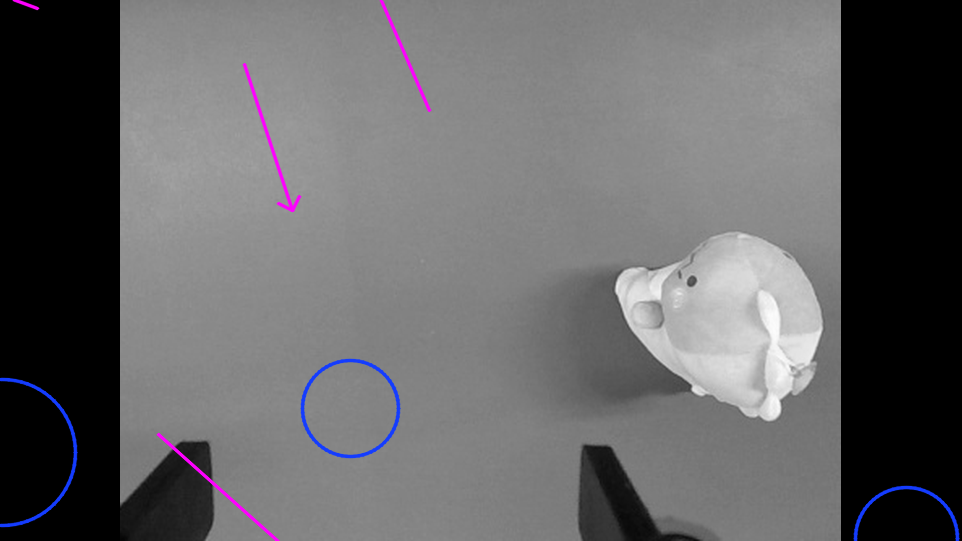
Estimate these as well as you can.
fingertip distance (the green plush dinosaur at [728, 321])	32.9 cm
